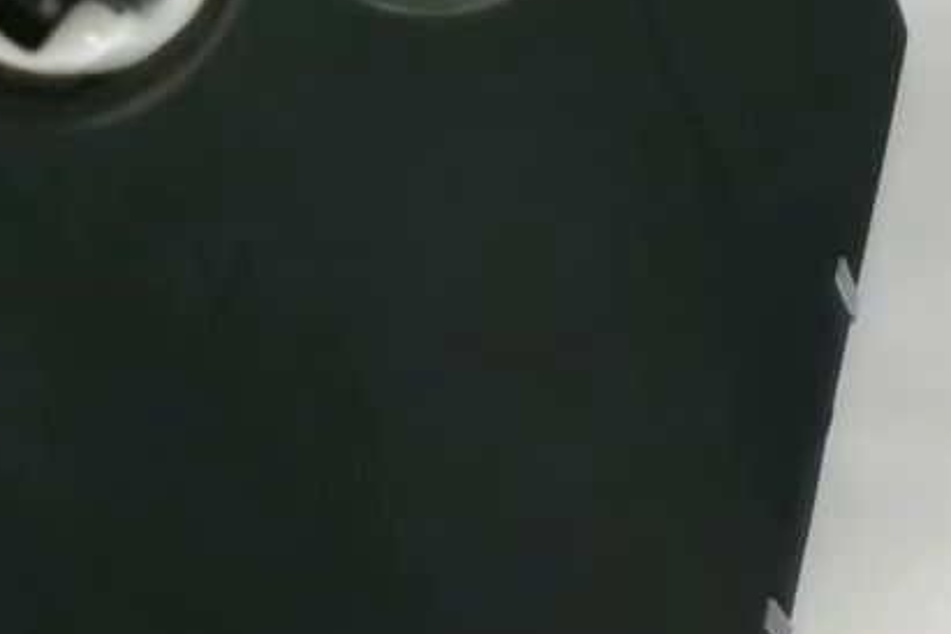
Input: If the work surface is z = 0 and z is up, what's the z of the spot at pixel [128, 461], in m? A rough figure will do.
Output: 0.00
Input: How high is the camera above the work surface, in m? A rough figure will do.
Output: 0.30
